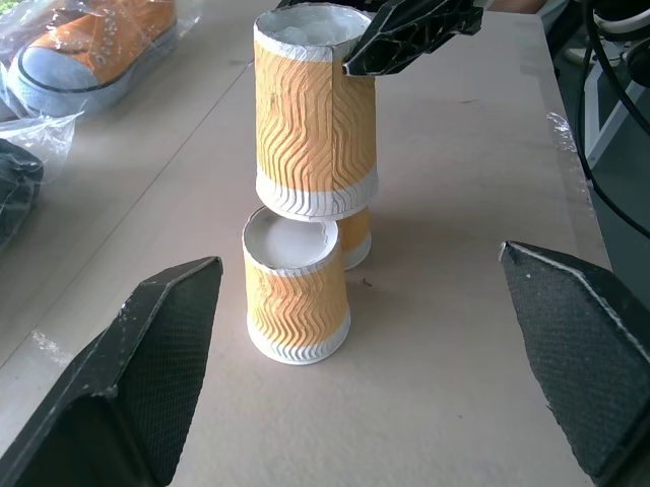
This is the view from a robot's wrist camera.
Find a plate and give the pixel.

not in the image

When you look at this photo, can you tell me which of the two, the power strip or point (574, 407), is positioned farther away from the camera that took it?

no power strip in view

In this picture, how far from the camera is point (371, 123), in inches?

approximately 7.6in

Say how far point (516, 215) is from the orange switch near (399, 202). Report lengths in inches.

not visible

Locate the held cup with one point.

(314, 123)

